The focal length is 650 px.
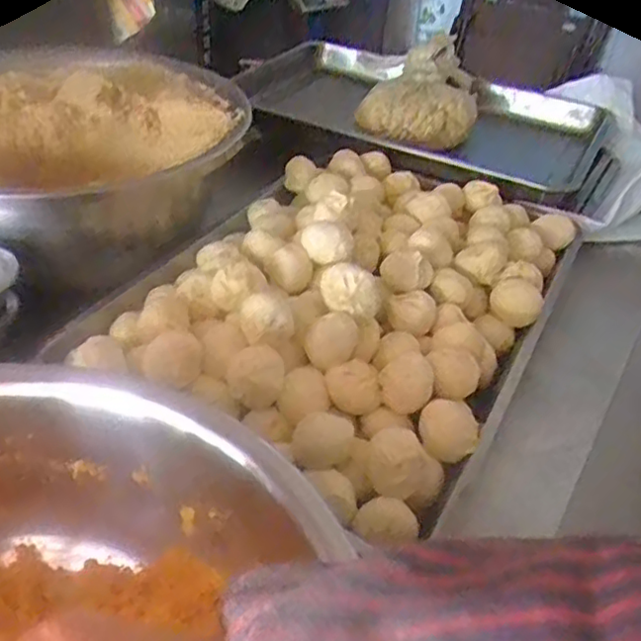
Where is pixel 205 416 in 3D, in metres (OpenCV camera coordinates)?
(-0.074, 0.062, 0.420)

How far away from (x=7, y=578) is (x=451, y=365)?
38.3cm

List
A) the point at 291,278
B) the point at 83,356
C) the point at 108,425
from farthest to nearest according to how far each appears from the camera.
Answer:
the point at 291,278, the point at 83,356, the point at 108,425

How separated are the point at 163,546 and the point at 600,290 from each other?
0.79 meters

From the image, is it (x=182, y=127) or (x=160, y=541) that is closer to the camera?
(x=160, y=541)

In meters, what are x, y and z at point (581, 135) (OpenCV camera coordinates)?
(0.457, -0.325, 1.144)

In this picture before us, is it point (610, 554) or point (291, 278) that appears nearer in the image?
point (610, 554)

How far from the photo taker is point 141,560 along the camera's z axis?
0.47 metres

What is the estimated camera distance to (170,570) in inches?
17.86

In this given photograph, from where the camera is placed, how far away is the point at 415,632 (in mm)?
248

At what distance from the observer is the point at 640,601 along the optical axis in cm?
25.7

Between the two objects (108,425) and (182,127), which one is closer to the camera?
(108,425)

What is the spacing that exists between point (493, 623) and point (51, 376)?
31.2 centimetres

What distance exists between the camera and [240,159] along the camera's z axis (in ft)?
2.75

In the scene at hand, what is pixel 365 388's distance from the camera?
1.773ft

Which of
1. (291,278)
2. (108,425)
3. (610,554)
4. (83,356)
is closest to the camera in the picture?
(610,554)

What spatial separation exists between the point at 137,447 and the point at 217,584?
4.19 inches

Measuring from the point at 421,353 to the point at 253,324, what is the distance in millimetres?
156

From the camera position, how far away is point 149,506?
1.504ft

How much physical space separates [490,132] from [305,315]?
2.561 ft

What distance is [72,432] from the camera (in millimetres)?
443

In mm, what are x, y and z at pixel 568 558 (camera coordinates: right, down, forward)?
(106, 102, 278)

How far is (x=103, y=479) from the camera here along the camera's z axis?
45.7 cm
